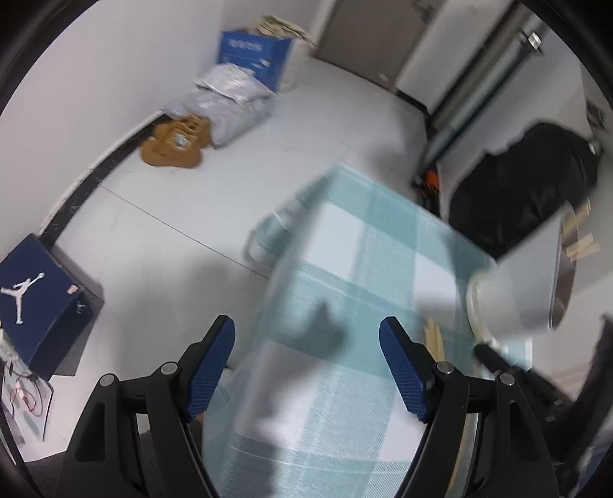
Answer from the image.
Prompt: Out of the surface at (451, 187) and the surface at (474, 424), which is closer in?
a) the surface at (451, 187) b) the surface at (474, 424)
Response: b) the surface at (474, 424)

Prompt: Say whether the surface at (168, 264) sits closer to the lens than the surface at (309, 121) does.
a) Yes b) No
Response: a) Yes

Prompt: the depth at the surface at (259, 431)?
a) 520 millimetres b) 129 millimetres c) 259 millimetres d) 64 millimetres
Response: b) 129 millimetres

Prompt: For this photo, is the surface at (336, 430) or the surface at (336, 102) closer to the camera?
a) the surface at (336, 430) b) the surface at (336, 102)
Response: a) the surface at (336, 430)

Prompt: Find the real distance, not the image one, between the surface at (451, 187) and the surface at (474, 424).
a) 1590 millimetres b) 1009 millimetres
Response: b) 1009 millimetres

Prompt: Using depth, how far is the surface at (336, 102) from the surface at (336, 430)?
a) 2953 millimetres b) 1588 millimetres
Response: b) 1588 millimetres

